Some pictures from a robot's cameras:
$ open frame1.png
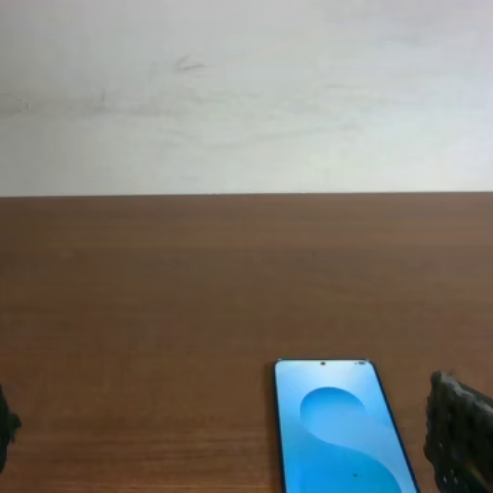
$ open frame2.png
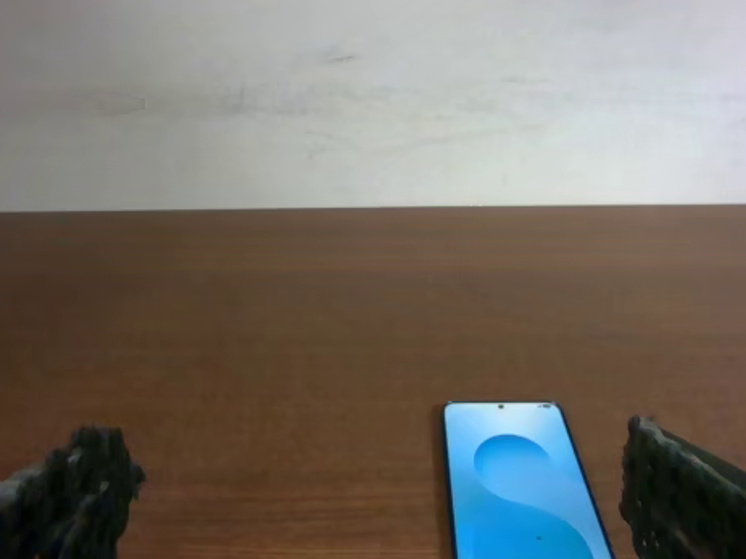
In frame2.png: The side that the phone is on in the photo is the right.
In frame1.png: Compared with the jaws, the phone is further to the right in the image.
